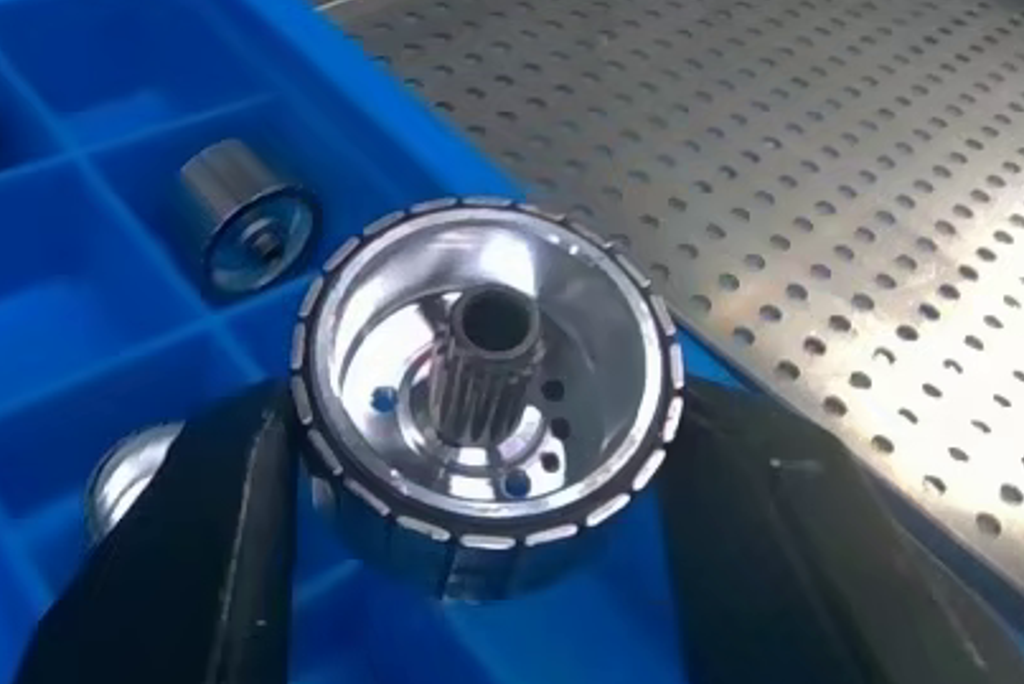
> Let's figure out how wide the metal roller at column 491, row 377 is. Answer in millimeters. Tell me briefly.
The real width of the metal roller at column 491, row 377 is roughly 37 mm.
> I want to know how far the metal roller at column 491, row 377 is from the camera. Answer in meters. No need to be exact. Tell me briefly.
The camera is separated from the metal roller at column 491, row 377 by 0.09 m.
